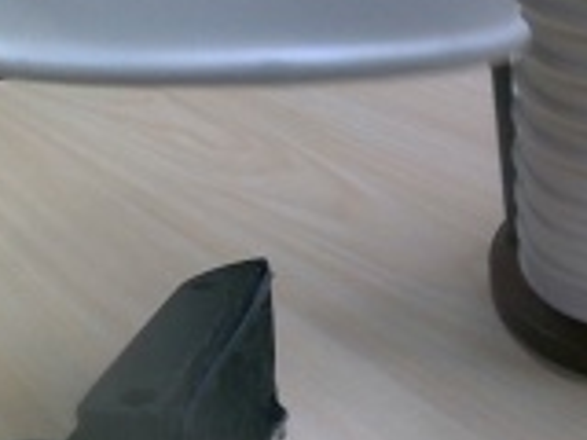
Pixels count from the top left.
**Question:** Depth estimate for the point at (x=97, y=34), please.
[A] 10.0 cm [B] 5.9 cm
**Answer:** A

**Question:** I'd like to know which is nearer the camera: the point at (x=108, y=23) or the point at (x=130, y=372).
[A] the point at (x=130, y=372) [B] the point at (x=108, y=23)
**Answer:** A

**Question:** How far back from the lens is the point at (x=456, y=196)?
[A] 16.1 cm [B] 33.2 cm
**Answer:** B

